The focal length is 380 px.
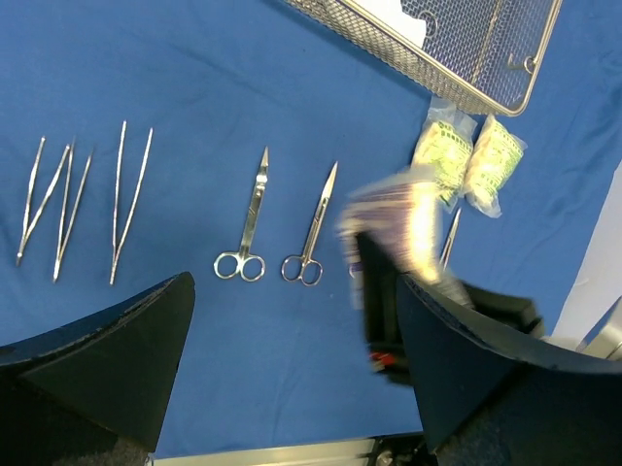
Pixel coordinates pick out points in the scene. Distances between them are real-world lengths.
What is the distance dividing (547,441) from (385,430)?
538 millimetres

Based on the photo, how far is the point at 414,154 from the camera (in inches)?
17.66

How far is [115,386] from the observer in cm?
8.9

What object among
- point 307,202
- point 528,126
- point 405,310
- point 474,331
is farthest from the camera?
point 528,126

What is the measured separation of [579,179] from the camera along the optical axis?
0.61 metres

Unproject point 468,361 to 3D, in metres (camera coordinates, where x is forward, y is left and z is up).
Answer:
(0.084, -0.035, -0.027)

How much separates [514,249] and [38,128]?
61.3 cm

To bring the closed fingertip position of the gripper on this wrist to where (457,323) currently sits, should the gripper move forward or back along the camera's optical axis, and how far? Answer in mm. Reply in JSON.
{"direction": "back", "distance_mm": 55}

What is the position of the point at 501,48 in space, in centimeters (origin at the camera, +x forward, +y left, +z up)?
(46.9, -24.0, 23.5)

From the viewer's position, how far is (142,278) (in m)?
0.34

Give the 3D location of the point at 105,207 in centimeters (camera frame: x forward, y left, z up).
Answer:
(31.2, 16.7, 2.5)

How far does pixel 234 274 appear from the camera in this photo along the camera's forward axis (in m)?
0.38

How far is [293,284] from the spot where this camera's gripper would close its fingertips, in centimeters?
26.8

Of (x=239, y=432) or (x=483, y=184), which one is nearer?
(x=239, y=432)

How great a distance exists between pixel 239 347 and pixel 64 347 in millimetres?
337

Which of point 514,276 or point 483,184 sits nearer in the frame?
point 483,184

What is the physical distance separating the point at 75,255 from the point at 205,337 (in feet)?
0.46

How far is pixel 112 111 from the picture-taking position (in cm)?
30.0

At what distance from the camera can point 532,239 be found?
0.60m

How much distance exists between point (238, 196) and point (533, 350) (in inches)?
12.45

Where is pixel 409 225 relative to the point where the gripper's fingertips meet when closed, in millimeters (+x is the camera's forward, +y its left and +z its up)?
(77, -65, 24)

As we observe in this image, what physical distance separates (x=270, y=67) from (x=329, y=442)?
1.461 ft

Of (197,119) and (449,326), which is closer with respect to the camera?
(449,326)

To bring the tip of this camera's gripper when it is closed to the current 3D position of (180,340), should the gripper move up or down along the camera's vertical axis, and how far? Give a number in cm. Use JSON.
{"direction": "down", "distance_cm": 1.9}

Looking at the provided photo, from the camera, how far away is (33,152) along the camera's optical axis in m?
0.28

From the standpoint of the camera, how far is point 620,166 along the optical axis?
0.69 m

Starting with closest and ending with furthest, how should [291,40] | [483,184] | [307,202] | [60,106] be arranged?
[60,106]
[291,40]
[307,202]
[483,184]
